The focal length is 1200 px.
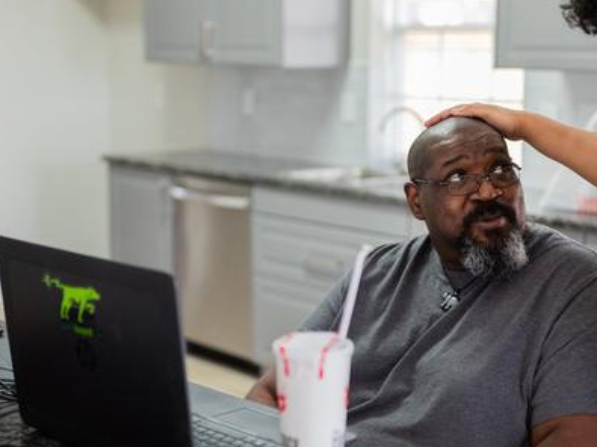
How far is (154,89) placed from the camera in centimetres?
628

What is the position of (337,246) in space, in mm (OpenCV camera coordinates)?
(147, 88, 4479)

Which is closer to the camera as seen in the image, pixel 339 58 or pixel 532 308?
pixel 532 308

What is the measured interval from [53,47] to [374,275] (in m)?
4.49

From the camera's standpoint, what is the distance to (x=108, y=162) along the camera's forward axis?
18.8 ft

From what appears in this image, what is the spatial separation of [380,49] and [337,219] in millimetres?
913

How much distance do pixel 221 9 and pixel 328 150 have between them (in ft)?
2.49

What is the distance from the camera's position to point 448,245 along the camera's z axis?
2035 millimetres

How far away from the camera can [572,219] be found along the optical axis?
3.64 m

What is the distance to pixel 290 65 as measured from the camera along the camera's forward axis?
4.90 meters

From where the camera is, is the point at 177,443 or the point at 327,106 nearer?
the point at 177,443

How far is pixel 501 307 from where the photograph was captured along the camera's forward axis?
193cm

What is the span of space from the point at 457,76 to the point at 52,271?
352 cm

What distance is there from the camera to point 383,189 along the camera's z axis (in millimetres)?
4451

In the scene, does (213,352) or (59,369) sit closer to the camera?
(59,369)

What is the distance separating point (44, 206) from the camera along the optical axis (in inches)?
253

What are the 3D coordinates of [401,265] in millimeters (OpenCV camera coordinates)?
(186, 75, 2175)

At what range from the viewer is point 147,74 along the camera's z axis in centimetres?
632

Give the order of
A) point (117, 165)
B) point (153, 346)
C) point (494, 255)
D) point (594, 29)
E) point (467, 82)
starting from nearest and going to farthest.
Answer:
point (153, 346)
point (594, 29)
point (494, 255)
point (467, 82)
point (117, 165)

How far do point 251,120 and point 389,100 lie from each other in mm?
889

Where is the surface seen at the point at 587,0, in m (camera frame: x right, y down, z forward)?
(0.38, -0.29, 1.58)

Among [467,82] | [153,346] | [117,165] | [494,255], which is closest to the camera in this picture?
[153,346]

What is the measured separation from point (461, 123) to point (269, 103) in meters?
3.59
